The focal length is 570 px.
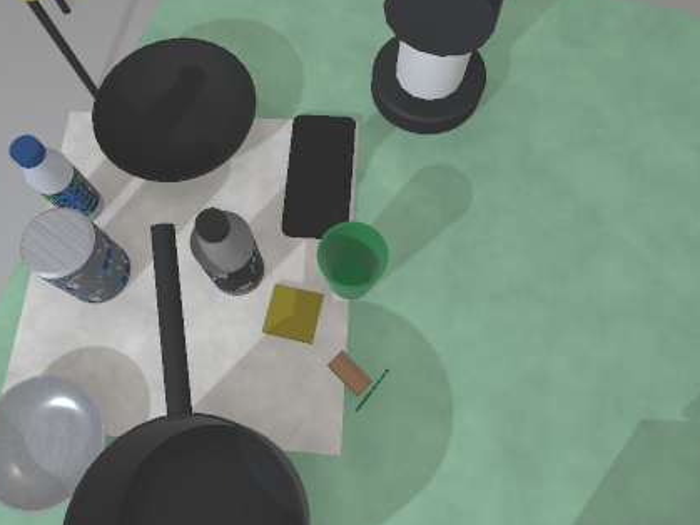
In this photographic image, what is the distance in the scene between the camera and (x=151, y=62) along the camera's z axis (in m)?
0.683

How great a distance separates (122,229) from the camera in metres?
0.647

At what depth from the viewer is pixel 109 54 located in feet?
6.039

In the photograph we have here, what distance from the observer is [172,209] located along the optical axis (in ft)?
2.152

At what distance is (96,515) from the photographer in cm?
50.1

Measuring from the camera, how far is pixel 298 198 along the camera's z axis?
0.654m

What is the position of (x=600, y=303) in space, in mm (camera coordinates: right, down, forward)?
(267, 43, 634)

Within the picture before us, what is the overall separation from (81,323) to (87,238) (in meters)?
0.134

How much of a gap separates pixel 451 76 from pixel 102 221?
435mm

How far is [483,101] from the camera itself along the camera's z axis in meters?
0.709

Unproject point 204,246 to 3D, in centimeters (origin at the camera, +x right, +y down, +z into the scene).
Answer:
(-13.5, -1.5, 51.5)

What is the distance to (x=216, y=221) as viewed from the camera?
1.637ft
